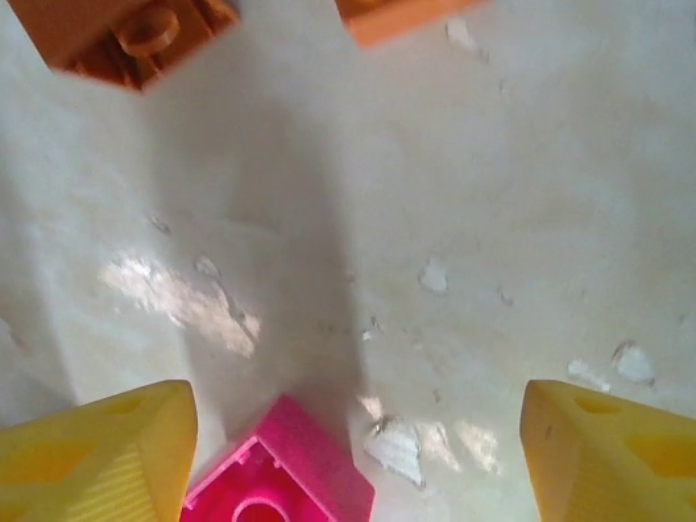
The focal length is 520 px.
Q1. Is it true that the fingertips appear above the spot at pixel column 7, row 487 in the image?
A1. yes

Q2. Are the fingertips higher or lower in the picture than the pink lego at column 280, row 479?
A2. higher

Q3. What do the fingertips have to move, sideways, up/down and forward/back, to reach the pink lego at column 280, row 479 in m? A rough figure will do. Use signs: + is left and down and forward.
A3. (+0.02, +0.03, +0.01)

